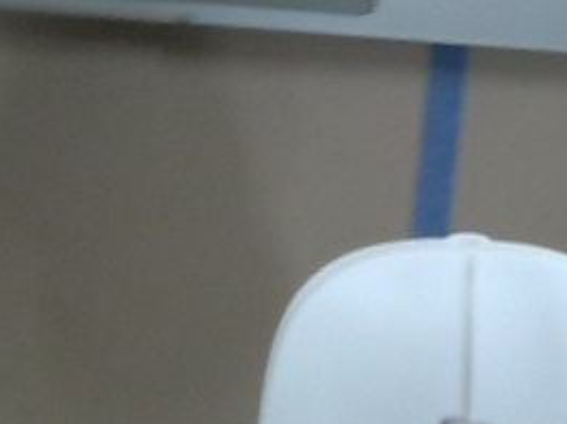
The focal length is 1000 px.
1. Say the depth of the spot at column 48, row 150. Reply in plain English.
From where the picture was taken, the spot at column 48, row 150 is about 8.7 in away.
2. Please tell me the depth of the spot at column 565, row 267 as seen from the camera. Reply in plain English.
In camera coordinates, the spot at column 565, row 267 has a depth of 4.8 in.
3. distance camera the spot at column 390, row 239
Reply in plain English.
Looking through the camera, the spot at column 390, row 239 is about 9.3 in away.
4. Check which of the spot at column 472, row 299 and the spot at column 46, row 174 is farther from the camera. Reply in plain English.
Measured from the camera, the farther of the spot at column 472, row 299 and the spot at column 46, row 174 is the spot at column 46, row 174.
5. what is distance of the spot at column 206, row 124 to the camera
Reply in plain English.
From where the picture was taken, the spot at column 206, row 124 is about 8.9 in away.
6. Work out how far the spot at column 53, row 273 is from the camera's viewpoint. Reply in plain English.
The distance from the camera to the spot at column 53, row 273 is 8.8 in.
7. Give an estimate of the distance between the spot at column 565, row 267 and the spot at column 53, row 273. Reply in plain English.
As the crow flies, the spot at column 565, row 267 to the spot at column 53, row 273 is 5.2 in.
